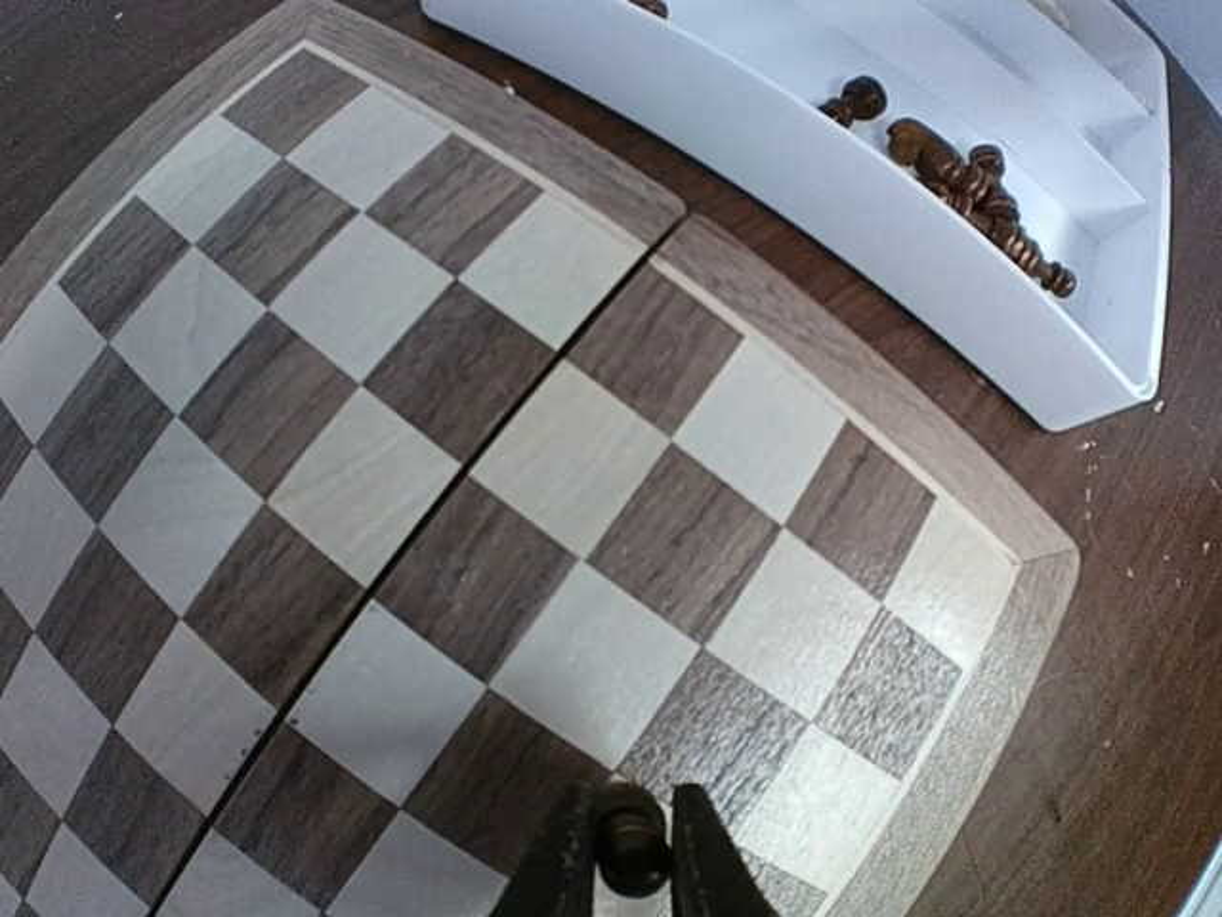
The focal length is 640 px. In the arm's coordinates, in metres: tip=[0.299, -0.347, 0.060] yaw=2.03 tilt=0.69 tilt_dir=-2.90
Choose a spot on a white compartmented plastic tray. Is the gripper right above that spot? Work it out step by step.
White compartmented plastic tray: at (728, 81)
Where the gripper would land: (635, 811)
Error right in the picture ≈ 0.025 m
Error up in the picture ≈ 0.165 m
Picture right, in the arm's axes = (cos(yaw), sin(yaw)) = (cos(2.03), sin(2.03)) = (-0.443, 0.896)
Picture up, in the arm's axes = (-sin(yaw), cos(yaw)) = (-0.896, -0.443)
Move = error right * picture right + error up * picture up = 0.025 * (-0.443, 0.896) + 0.165 * (-0.896, -0.443) = (-0.159, -0.051) m
Target = tip + move = (0.299, -0.347) + (-0.159, -0.051) = (0.140, -0.398) m
Distance to move = sqrt((-0.159)^2 + (-0.051)^2) = 0.167 m
Lined up (within 0.02 m)? 0.167 >= 0.02, so no
